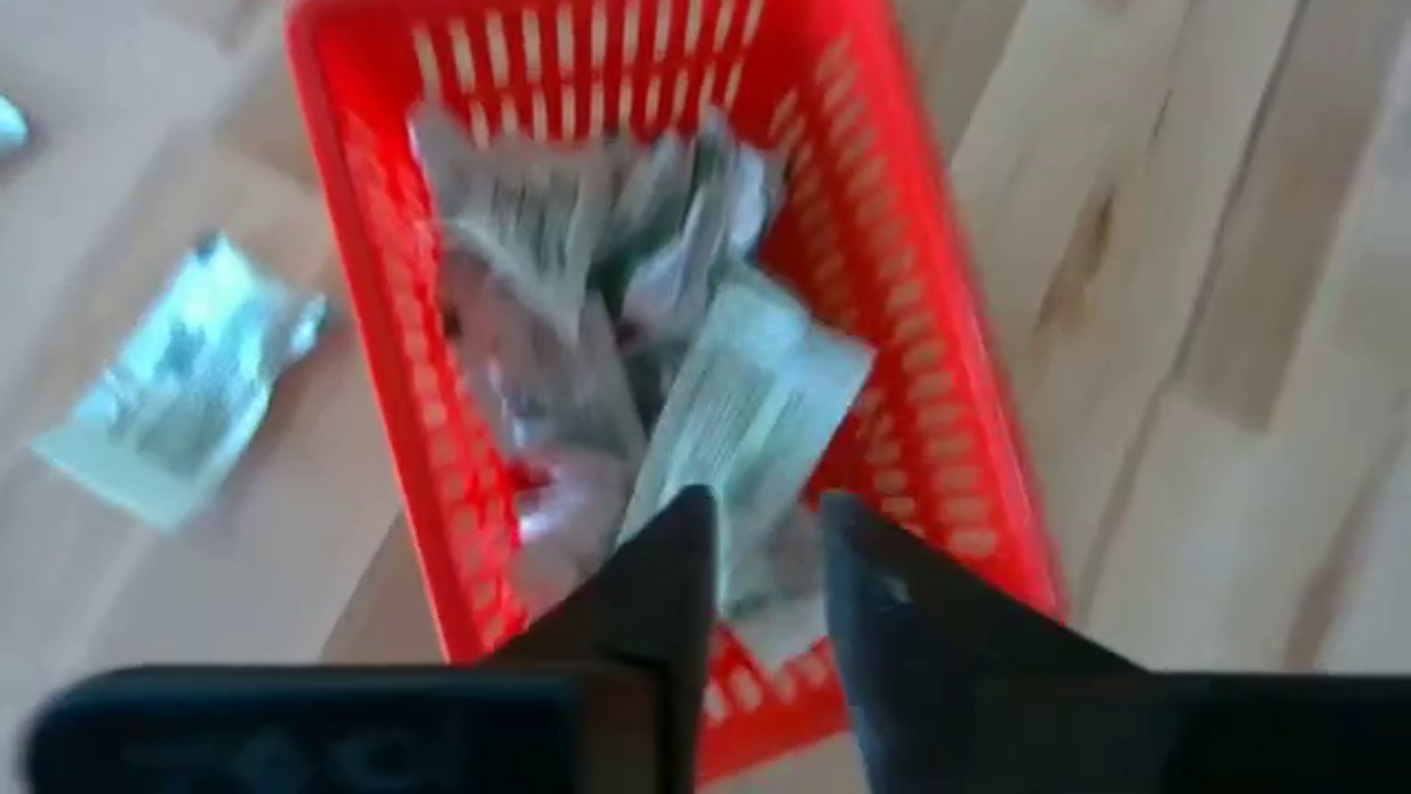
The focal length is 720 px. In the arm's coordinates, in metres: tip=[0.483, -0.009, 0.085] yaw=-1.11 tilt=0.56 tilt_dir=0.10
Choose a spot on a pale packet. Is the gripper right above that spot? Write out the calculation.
Pale packet: at (748, 420)
Where the gripper would land: (685, 529)
Error right in the image ≈ 0.007 m
Error up in the image ≈ 0.022 m
Image right, in the arm's axes = (cos(yaw), sin(yaw)) = (cos(-1.11), sin(-1.11)) = (0.445, -0.896)
Image up, in the arm's axes = (-sin(yaw), cos(yaw)) = (0.896, 0.445)
Move = error right × image right + error up × image up = 0.007 × (0.445, -0.896) + 0.022 × (0.896, 0.445) = (0.023, 0.004) m
Target = tip + move = (0.483, -0.009) + (0.023, 0.004) = (0.506, -0.005) m
Length of the move = √(0.023² + 0.004²) = 0.023 m
Lined up (within 0.02 m)? 0.023 ≥ 0.02, so no
